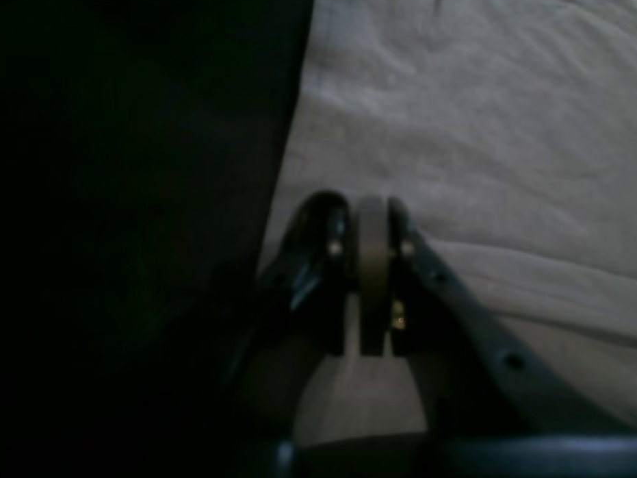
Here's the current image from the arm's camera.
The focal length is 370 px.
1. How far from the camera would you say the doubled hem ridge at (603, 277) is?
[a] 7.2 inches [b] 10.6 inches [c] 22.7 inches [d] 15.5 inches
[a]
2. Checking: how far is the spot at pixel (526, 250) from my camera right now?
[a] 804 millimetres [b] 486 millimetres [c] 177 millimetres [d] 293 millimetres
[c]
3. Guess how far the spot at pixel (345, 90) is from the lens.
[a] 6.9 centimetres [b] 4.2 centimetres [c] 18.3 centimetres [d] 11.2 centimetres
[c]
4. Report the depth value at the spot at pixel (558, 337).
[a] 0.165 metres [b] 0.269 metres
[a]
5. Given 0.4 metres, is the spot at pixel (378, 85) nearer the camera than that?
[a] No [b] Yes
[b]
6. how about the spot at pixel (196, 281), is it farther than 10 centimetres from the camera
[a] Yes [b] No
[a]
